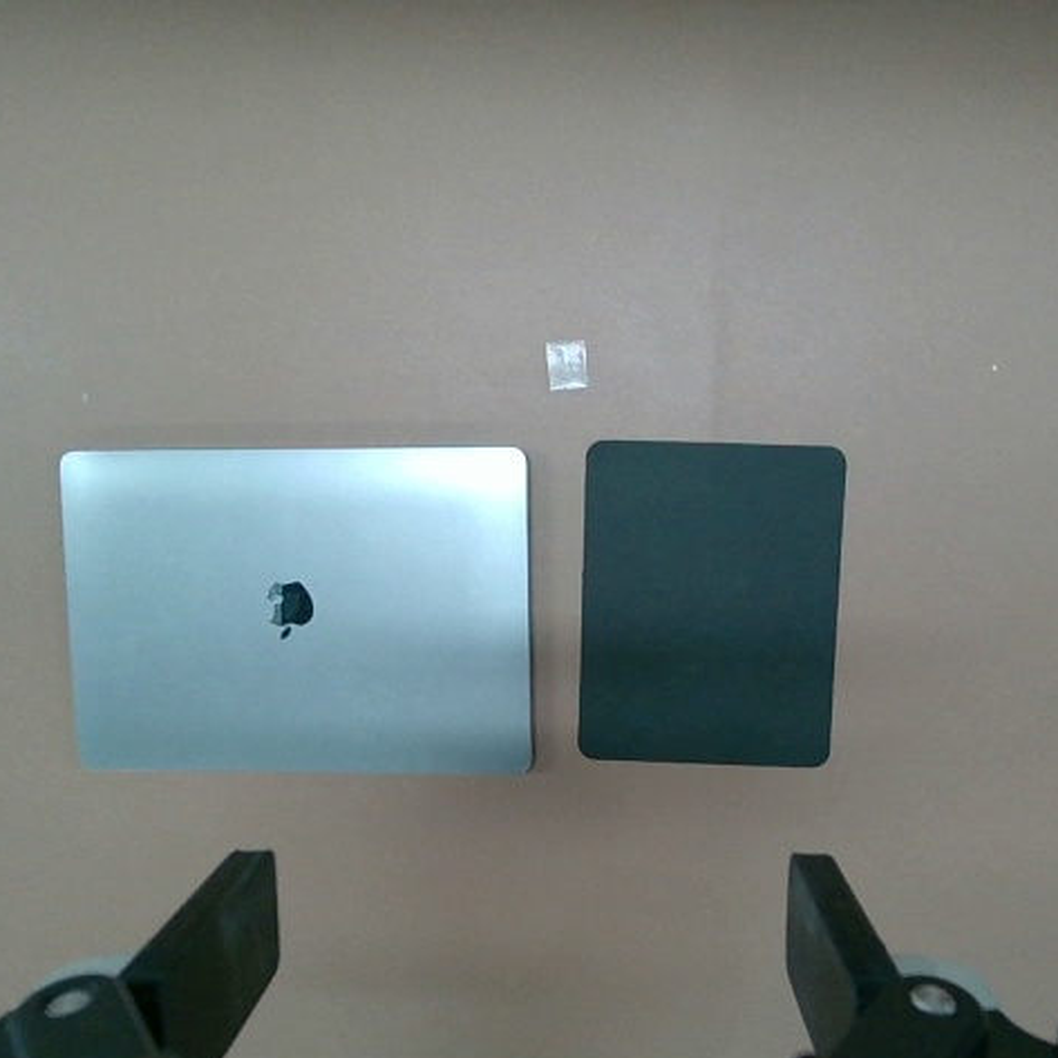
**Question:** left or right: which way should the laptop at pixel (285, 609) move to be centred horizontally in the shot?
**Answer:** Right.

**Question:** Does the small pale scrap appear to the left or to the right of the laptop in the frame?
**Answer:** Right.

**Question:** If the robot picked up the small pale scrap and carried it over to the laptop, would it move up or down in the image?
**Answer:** Down.

